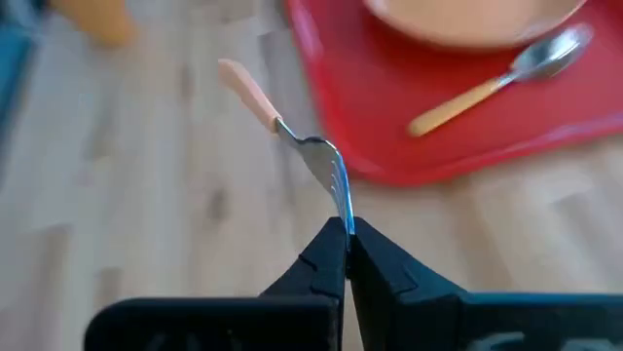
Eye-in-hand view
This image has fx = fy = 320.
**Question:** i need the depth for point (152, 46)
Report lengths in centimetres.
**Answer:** 42.7 centimetres

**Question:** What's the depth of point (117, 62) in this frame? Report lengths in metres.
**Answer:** 0.422 metres

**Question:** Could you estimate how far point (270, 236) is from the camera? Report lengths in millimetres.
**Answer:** 284 millimetres

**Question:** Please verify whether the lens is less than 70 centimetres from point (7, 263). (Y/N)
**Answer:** Y

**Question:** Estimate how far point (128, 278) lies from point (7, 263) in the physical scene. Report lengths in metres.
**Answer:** 0.133 metres

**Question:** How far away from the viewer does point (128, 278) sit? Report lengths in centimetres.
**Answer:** 28.4 centimetres

